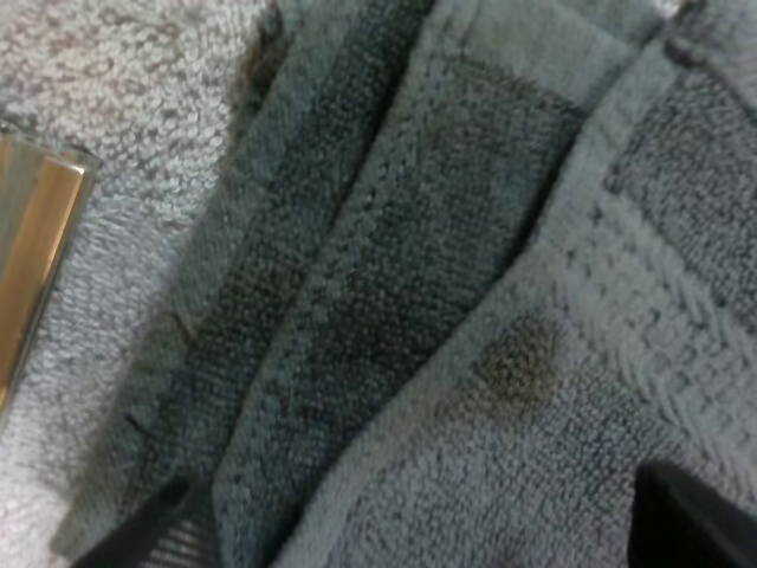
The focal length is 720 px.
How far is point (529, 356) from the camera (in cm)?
14.6
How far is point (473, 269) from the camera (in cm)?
14.4
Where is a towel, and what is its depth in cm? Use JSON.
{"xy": [503, 82], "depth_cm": 13.7}
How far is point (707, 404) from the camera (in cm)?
15.4
